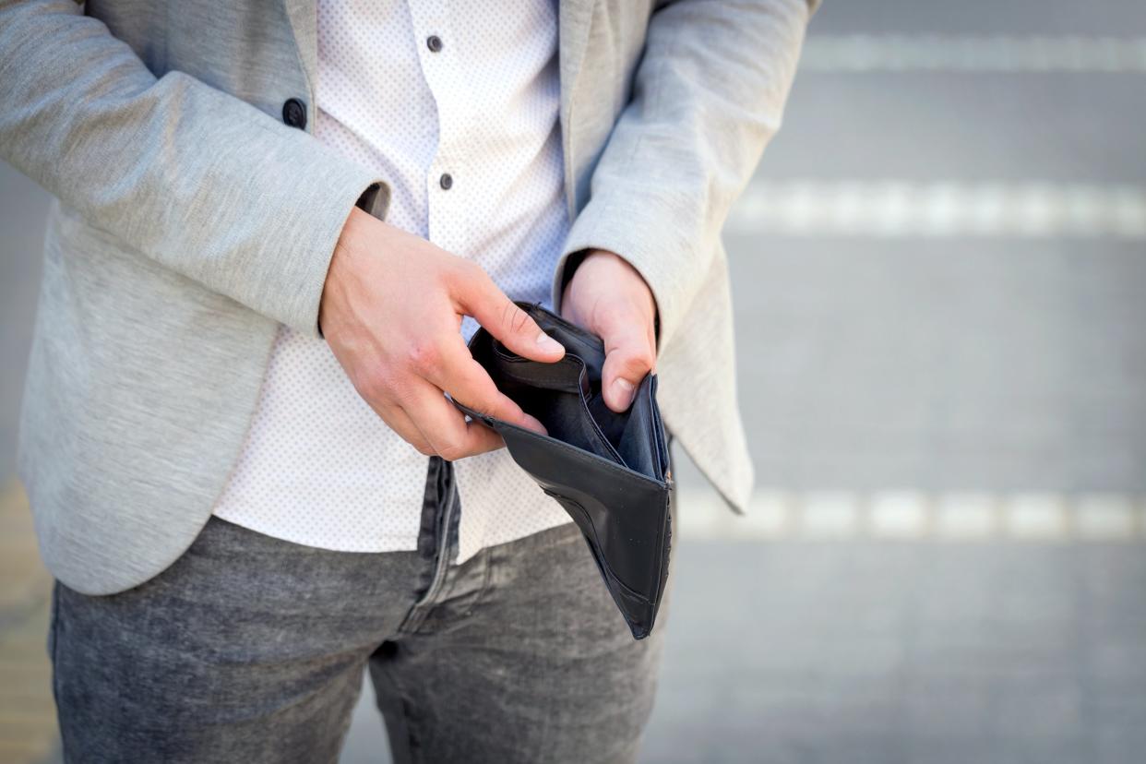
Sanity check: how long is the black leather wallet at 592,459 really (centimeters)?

17.5

